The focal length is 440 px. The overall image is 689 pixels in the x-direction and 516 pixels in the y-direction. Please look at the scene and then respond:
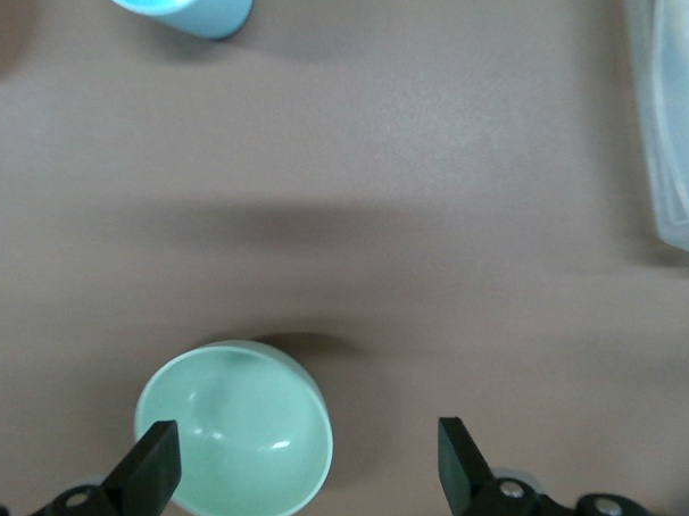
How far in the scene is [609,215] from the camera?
0.297m

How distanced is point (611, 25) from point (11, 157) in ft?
1.374

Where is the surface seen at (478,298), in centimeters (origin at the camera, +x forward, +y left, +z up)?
(31.5, -9.5, -2.9)

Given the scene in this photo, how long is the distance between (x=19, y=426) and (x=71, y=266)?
15.8 centimetres

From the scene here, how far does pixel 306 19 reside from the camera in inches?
11.25

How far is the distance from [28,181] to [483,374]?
14.49 inches

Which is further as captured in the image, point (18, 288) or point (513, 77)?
point (18, 288)

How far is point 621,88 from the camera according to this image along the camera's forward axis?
28.0 centimetres

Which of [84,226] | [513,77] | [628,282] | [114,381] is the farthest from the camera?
[114,381]

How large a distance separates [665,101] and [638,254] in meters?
0.098

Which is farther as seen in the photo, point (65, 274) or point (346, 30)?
point (65, 274)

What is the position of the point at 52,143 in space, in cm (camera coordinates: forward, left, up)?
(31.6, 21.2, 8.3)

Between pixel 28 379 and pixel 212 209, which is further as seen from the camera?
pixel 28 379

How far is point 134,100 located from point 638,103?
33.5 centimetres

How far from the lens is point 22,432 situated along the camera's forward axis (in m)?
0.369

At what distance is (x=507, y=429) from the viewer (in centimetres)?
33.4

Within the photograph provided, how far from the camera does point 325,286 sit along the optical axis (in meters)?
0.323

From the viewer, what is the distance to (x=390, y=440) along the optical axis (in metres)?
0.345

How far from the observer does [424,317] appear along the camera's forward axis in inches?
12.65

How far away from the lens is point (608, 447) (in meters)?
0.332

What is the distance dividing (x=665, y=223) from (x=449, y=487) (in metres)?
0.256

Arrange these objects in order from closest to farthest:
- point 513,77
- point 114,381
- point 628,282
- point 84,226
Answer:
point 513,77, point 628,282, point 84,226, point 114,381

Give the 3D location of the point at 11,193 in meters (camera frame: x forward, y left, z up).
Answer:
(0.326, 0.250, 0.048)
